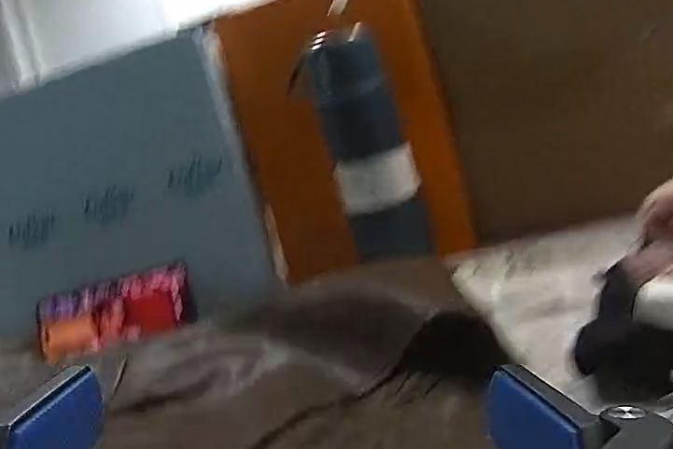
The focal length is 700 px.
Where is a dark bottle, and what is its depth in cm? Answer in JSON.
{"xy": [371, 148], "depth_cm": 56.1}
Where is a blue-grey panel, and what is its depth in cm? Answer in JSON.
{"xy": [16, 204], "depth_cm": 64.4}
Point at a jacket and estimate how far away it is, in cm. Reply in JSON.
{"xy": [221, 382], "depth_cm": 44.5}
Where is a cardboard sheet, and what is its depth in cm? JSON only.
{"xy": [641, 55], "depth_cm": 53.2}
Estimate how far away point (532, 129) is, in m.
0.592
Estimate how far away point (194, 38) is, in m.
0.620
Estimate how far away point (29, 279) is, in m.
0.654
